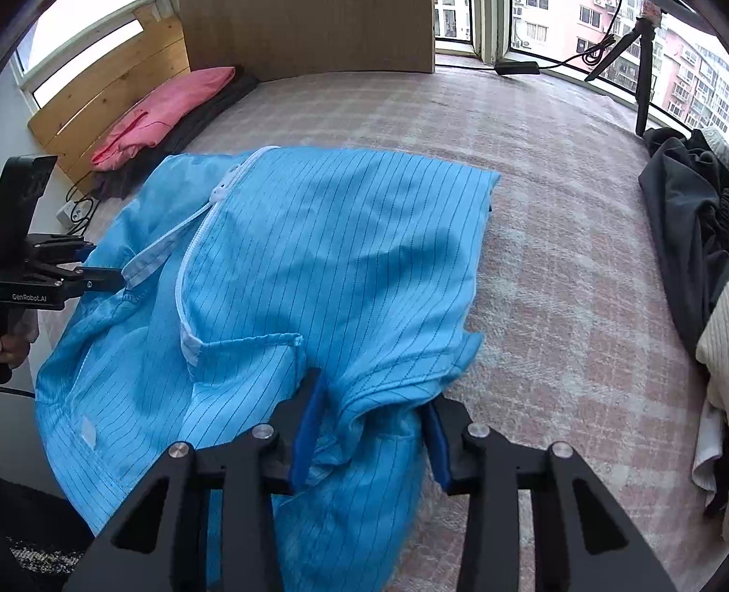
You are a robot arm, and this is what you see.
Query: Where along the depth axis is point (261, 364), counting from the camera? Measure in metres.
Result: 0.103 meters
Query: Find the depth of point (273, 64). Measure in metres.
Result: 0.370 meters
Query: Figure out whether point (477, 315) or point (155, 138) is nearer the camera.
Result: point (477, 315)
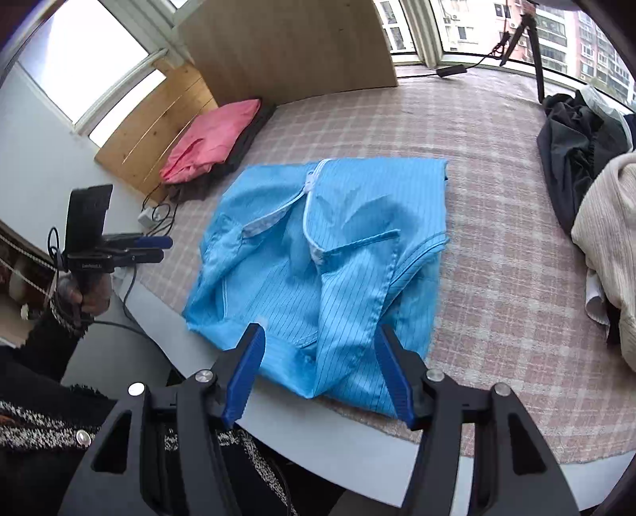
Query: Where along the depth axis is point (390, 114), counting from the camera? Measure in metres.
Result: 0.348 meters
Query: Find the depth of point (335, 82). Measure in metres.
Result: 0.438 meters
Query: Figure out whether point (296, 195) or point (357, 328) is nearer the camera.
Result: point (357, 328)
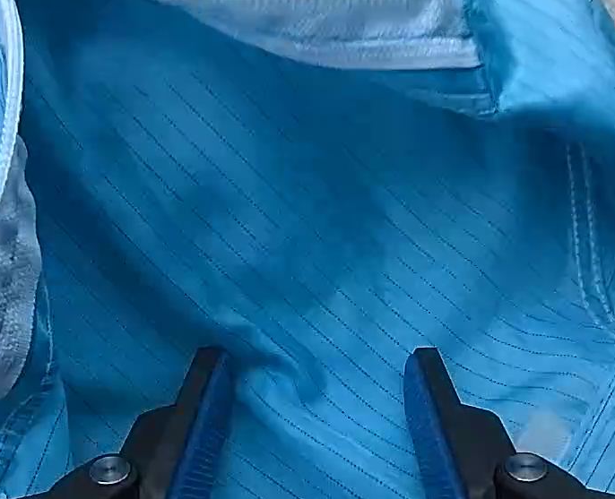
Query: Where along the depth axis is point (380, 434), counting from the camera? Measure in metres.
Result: 0.114 meters
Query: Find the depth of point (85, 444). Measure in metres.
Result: 0.106 meters
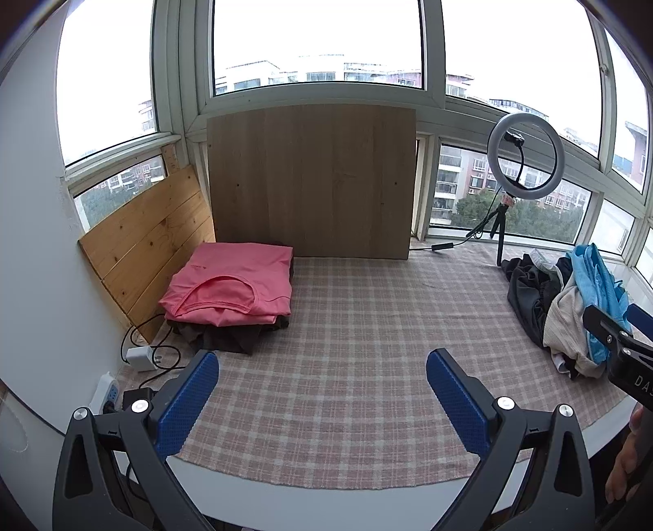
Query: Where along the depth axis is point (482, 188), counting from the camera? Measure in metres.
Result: 0.678 meters
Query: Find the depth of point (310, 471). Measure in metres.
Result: 0.270 meters
